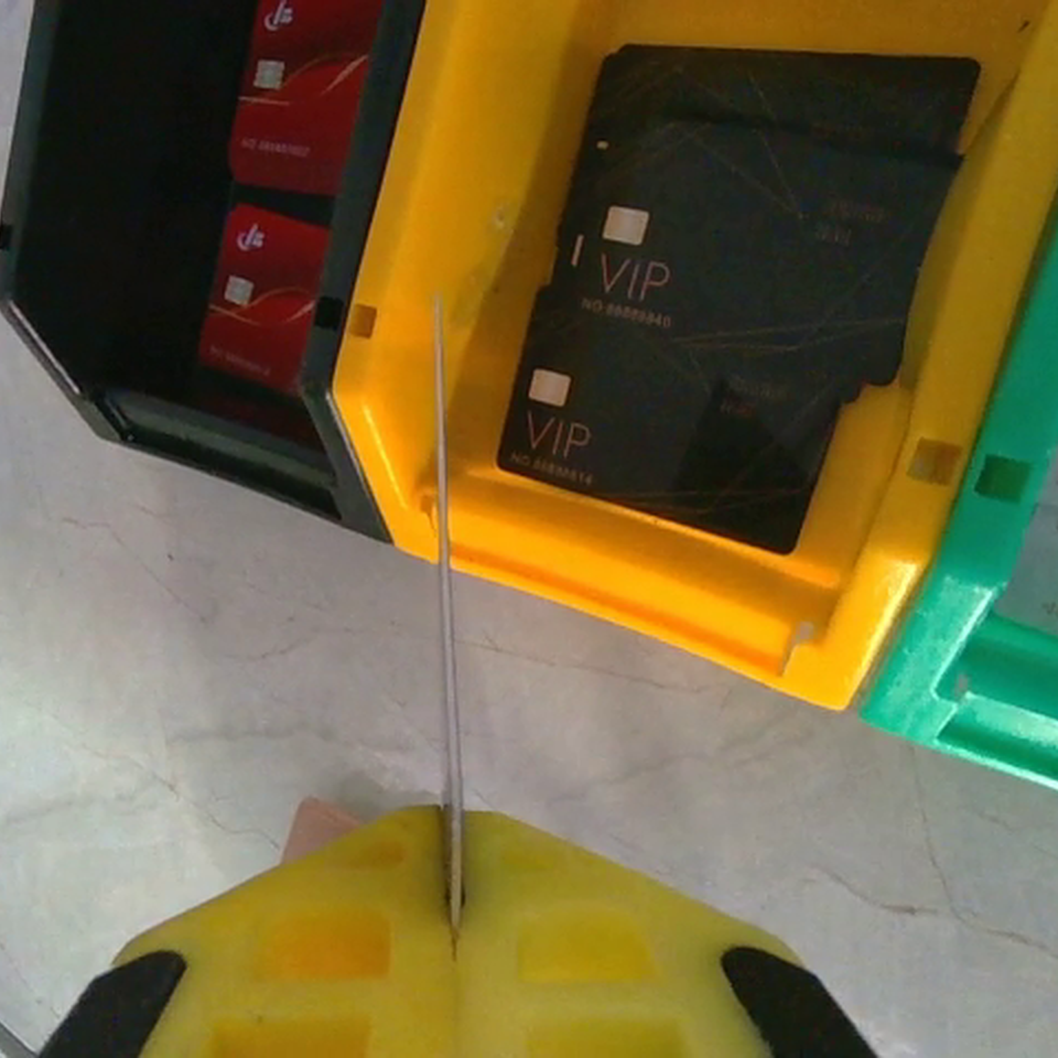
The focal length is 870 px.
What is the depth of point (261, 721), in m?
0.307
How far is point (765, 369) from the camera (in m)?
0.219
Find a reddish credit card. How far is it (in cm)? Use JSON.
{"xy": [258, 320], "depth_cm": 29.1}
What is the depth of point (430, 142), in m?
0.179
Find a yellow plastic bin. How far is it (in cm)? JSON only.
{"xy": [503, 71], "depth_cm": 19.1}
